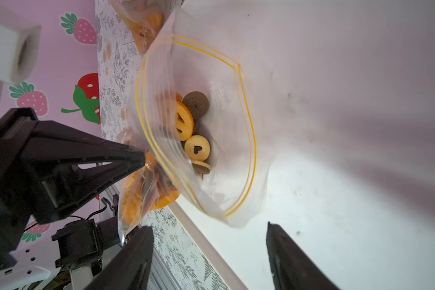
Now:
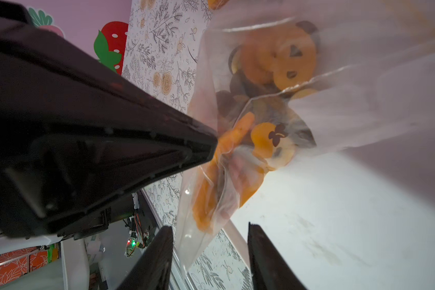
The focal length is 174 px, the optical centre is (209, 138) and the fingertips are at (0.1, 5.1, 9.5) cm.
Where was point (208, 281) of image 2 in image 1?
[185, 275]
